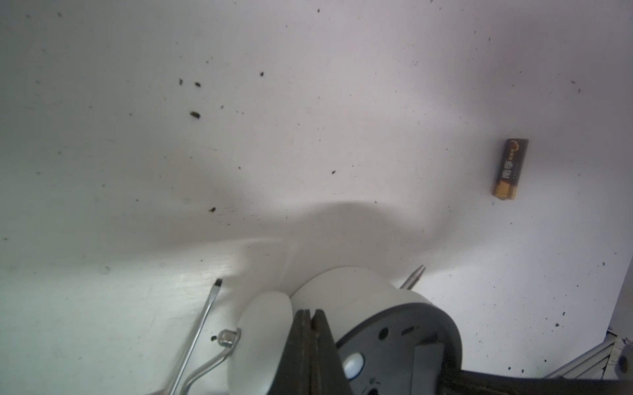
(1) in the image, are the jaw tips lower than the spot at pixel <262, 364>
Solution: No.
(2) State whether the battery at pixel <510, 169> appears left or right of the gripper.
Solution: Right, as far as I can tell.
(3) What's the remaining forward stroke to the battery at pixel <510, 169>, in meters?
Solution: Around 0.116 meters forward.
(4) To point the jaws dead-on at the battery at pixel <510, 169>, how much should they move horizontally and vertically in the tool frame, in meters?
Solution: It's 0.170 meters right and 0.021 meters up.
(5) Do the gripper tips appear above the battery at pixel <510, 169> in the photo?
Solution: No.
